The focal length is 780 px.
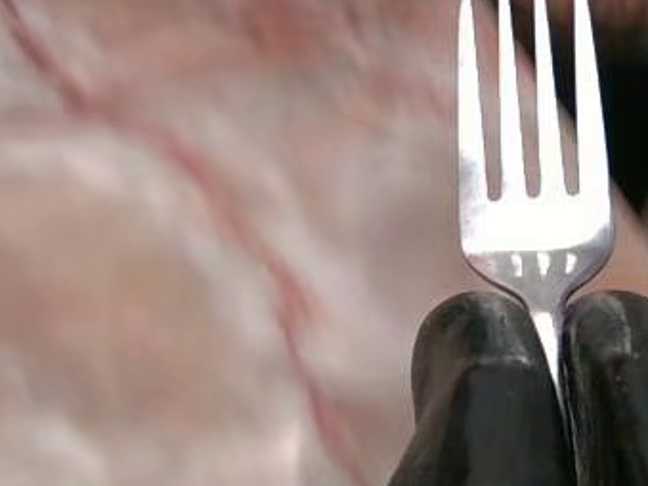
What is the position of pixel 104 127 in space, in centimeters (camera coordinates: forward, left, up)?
(42.7, 11.2, 5.9)

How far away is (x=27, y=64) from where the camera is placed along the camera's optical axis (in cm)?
47.0

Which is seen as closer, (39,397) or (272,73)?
(39,397)

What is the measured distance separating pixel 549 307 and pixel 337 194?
0.304 meters

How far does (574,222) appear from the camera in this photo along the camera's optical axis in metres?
0.114

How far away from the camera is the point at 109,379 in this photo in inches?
11.09

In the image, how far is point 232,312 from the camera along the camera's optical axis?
1.049 ft

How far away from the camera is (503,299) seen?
9.4 cm

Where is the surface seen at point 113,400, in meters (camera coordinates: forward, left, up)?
(0.273, 0.071, -0.055)

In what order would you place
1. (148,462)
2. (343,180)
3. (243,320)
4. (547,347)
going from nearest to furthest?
1. (547,347)
2. (148,462)
3. (243,320)
4. (343,180)

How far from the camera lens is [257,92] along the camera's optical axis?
1.580ft

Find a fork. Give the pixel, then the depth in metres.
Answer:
(536, 226), 0.116 metres

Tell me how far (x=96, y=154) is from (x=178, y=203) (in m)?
0.056

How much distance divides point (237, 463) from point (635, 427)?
20.8cm

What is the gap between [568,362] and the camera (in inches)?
3.31

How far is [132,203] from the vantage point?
0.376 metres

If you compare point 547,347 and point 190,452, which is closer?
point 547,347

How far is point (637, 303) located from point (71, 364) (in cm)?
23.8
